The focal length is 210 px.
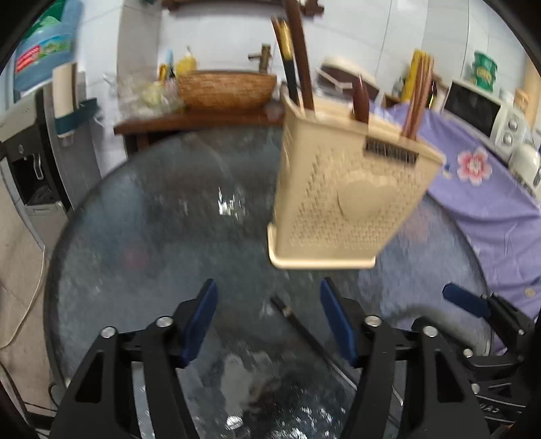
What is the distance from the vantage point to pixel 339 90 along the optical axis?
2.116ft

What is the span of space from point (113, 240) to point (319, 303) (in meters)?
0.256

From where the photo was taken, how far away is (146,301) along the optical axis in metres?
0.168

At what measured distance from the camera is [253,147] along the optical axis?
437 mm

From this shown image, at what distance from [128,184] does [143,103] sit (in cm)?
49.5

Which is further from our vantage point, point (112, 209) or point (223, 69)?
point (223, 69)

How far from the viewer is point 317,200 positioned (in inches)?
6.17

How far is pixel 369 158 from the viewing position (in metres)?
0.128

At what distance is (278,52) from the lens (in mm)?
760

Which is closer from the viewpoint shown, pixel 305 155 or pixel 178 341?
pixel 178 341

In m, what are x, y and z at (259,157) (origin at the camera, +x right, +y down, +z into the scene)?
(-0.021, -0.140, 0.401)

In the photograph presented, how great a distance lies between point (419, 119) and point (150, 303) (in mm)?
333

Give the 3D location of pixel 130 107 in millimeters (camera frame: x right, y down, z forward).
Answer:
(-491, -421, 517)

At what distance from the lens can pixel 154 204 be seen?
0.871ft

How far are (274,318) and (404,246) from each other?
0.763 ft

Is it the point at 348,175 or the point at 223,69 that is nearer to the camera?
the point at 348,175

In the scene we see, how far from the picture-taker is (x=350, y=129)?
114 millimetres

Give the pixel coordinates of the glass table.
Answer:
(162, 216)
